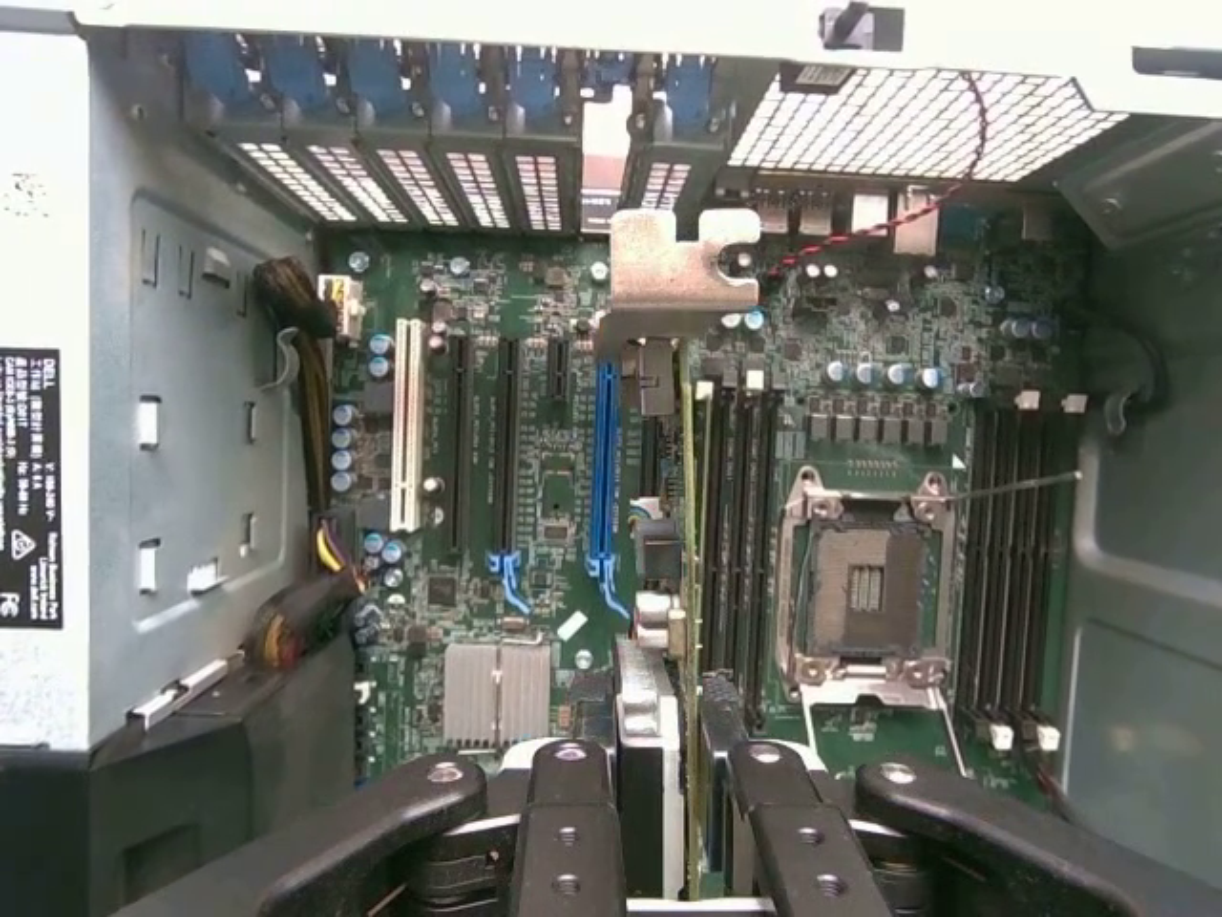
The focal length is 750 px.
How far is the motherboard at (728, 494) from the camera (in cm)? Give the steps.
Physical size ≈ 31.9 cm
Opposite edges: (332, 482), (1071, 505)
Size in pixels = sqrt((1071 - 332)^2 + (505 - 482)^2) = 739 px
Distance from the camera = focal length * physical size / size in pixels = 750 * 31.9 / 739 = 32.4 cm
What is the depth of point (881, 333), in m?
0.322
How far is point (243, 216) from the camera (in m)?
0.245
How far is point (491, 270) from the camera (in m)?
0.315
